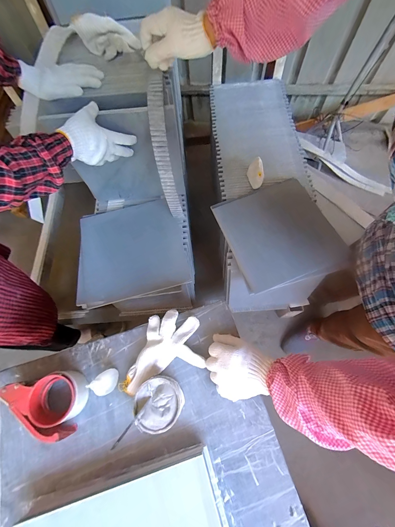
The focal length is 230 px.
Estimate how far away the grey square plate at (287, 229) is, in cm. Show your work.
Endpoints: (233, 256), (325, 217)
Actual size ≈ 30.2 cm
Size in the image = √((325 - 233)² + (256 - 217)²) = 100 px
Distance = focal length × actual size / size in the image = 230 × 30.2 / 100 = 69.5 cm
